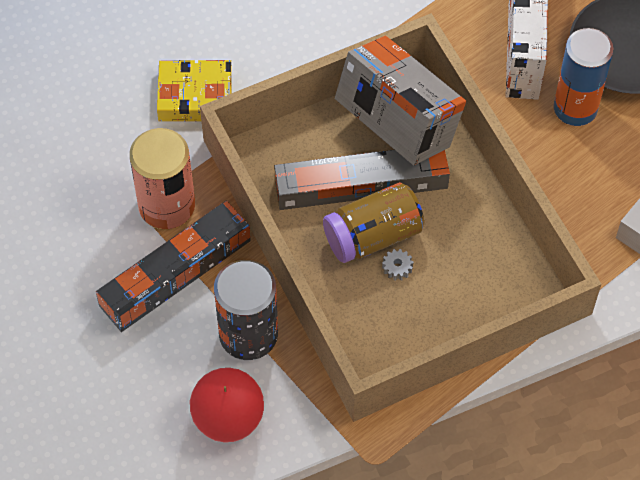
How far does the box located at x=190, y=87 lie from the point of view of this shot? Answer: Roughly 2.12 m.
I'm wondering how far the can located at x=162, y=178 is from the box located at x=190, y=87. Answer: Somewhere around 0.20 m.
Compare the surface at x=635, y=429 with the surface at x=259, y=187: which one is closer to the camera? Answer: The surface at x=259, y=187 is the nearer one.
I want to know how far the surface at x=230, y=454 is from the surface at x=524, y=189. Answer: Roughly 0.45 m in a straight line.
